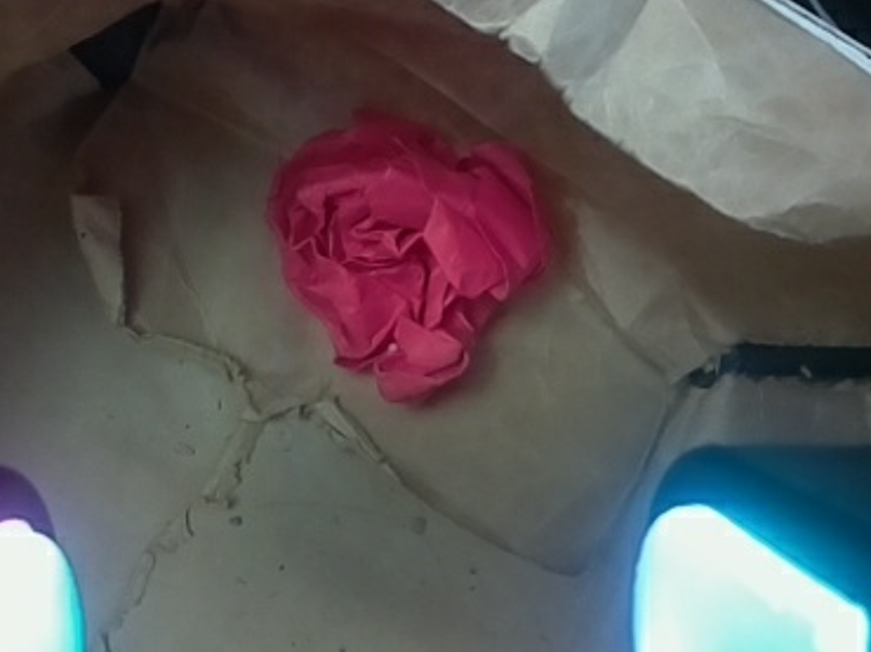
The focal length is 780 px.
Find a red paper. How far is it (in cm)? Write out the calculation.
Pixel: (410, 295)
Edges: (308, 307), (524, 168)
Size in the image = sqrt((524 - 308)**2 + (307 - 168)**2) = 257 px
Real size ~ 5.9 cm
Depth = focal length * real size / size in the image = 780 * 5.9 / 257 = 17.9 cm
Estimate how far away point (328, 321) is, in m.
0.18
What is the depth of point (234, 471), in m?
0.18
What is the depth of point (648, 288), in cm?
18.0
